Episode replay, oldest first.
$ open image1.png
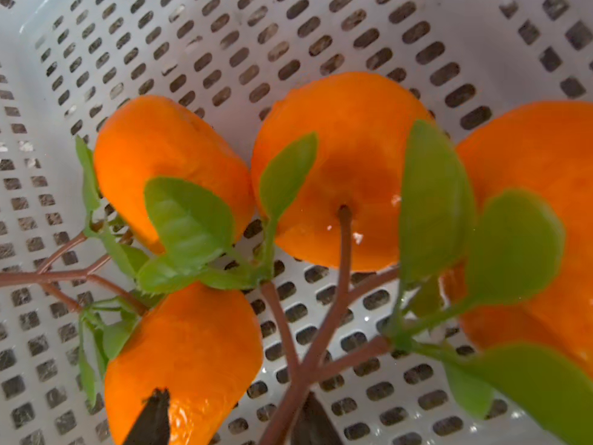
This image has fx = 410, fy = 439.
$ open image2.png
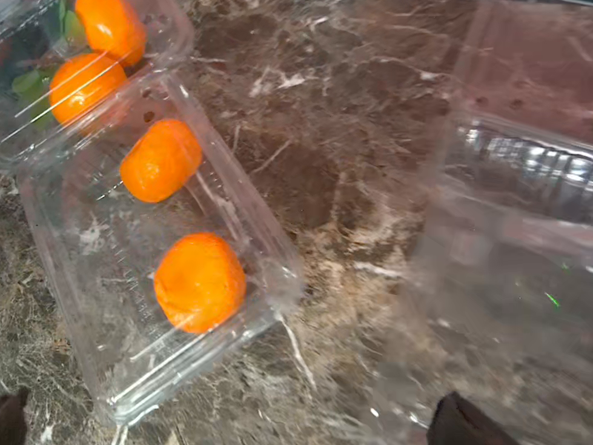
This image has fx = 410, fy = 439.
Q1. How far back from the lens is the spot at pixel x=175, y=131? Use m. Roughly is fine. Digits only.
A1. 0.26

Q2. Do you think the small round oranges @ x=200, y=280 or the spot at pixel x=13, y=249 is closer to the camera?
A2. small round oranges @ x=200, y=280

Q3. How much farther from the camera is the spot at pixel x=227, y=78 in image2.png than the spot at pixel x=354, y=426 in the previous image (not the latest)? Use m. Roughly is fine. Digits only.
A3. 0.14

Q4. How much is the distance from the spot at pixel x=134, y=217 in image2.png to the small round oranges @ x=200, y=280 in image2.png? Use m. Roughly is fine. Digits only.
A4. 0.10

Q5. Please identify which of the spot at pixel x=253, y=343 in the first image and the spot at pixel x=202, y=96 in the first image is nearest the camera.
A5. spot at pixel x=253, y=343 in the first image

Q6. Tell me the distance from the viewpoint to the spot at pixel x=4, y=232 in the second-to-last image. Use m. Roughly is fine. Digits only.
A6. 0.17

